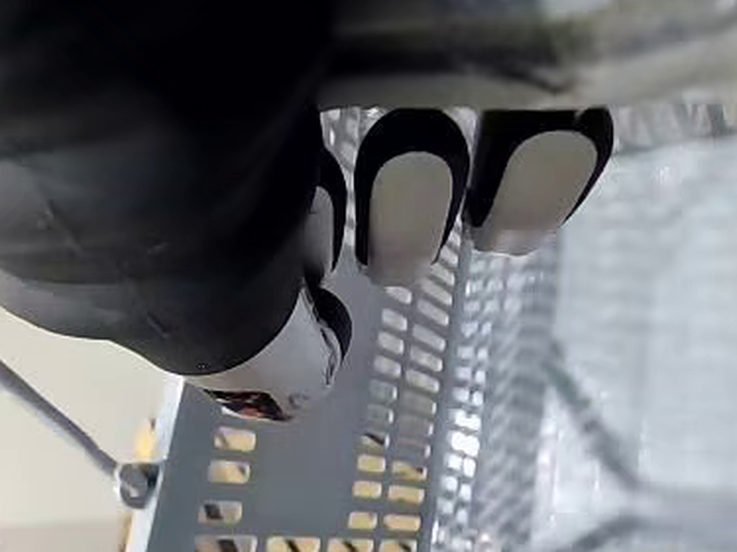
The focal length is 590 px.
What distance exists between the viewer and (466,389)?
333 millimetres

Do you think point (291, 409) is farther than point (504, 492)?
No

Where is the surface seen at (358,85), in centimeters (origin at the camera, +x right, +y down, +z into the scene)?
(-0.2, -2.4, 7.9)

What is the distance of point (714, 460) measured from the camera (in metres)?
0.267

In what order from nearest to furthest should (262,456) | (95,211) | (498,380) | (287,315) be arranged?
1. (95,211)
2. (287,315)
3. (262,456)
4. (498,380)

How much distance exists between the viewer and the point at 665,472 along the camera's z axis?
274 millimetres

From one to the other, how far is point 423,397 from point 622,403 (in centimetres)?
9.3

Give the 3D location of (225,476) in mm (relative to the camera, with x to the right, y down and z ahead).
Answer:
(-56, 78, 219)

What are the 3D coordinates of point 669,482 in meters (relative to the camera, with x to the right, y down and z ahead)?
(0.131, 0.092, 0.272)

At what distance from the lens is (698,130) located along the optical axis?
0.984ft

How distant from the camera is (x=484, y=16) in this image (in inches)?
2.81

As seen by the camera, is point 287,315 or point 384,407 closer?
point 287,315

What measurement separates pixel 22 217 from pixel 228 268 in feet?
0.079

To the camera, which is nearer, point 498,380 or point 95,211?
point 95,211

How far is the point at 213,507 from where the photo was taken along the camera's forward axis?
0.212 meters

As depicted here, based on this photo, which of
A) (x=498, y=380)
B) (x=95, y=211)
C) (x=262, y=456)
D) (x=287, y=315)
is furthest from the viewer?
(x=498, y=380)

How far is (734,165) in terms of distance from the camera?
294 millimetres

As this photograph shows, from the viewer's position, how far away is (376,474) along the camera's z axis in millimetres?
293

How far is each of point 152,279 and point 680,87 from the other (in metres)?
0.065

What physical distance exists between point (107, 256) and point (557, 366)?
0.280 meters

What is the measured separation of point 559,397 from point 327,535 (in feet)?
0.440

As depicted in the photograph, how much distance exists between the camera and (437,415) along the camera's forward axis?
0.326m
